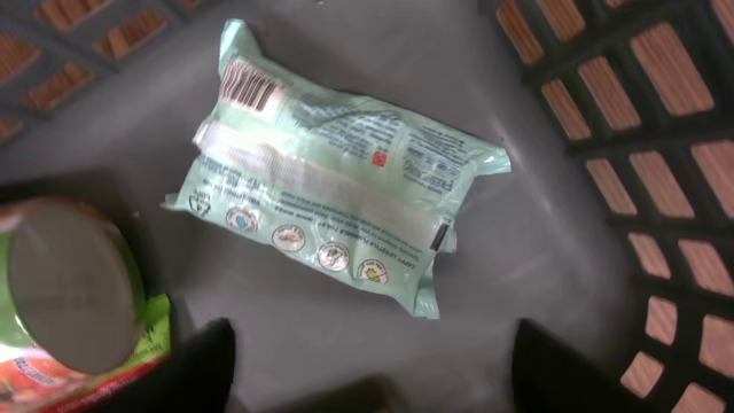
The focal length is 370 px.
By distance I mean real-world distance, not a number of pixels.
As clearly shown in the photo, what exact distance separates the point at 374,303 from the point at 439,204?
0.212ft

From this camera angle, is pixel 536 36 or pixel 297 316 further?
pixel 297 316

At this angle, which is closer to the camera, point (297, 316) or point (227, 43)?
point (227, 43)

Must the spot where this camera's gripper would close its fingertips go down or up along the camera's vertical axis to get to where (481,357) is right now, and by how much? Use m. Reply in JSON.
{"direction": "down", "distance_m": 0.038}

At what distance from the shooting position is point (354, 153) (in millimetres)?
143

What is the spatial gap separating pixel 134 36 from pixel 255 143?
0.064m

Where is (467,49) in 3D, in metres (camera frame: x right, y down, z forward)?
(0.044, -0.070, 0.166)

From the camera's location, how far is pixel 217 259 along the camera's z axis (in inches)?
6.94

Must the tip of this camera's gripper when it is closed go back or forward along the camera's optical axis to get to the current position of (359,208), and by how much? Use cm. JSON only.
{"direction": "forward", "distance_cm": 4.9}

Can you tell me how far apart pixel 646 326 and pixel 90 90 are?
25.3cm

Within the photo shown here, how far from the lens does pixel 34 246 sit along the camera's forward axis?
0.399 ft

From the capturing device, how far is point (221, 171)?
0.471ft

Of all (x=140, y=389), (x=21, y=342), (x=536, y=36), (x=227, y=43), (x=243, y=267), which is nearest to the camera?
(x=140, y=389)

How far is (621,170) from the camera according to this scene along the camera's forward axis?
13.3 centimetres

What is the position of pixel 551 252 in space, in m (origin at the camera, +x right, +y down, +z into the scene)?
(0.085, 0.021, 0.173)

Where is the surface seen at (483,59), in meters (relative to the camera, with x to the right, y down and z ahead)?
(0.051, -0.066, 0.164)

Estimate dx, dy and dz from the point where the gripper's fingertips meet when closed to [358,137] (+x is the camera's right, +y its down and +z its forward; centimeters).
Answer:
(-0.3, -6.0, 4.6)

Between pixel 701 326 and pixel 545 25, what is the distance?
0.119 meters

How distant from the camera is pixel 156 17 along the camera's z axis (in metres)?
0.142

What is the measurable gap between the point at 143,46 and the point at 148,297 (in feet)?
0.367

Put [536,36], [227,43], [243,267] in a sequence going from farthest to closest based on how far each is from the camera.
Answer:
[243,267]
[227,43]
[536,36]

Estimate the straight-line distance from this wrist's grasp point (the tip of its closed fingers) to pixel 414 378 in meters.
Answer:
0.101

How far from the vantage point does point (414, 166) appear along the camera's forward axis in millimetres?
140

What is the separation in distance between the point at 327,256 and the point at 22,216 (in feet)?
0.336

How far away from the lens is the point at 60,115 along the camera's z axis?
15.9cm

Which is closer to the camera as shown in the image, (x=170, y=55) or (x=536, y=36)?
(x=536, y=36)

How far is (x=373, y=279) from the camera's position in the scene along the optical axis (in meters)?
0.144
